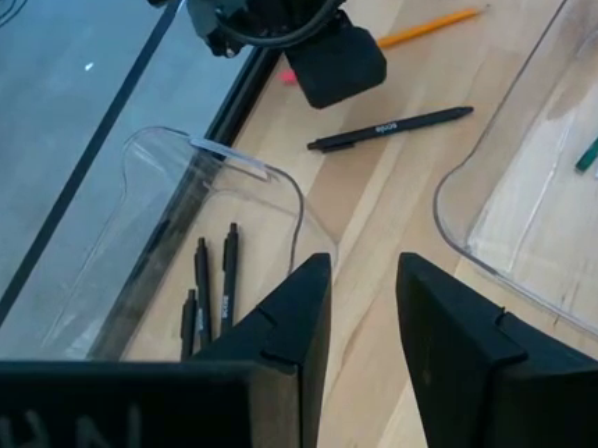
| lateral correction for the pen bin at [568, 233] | Right |
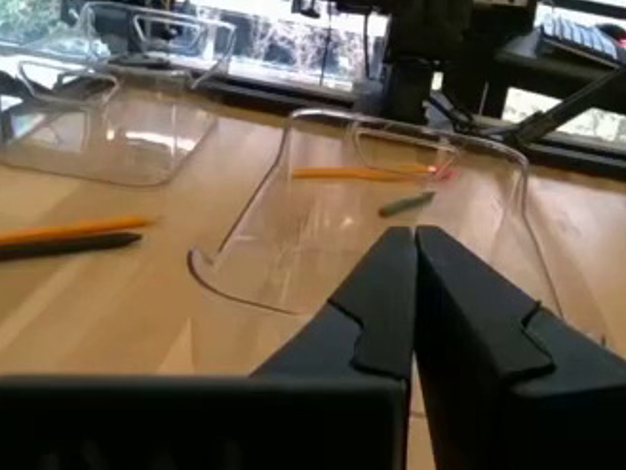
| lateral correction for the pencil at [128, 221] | Left |
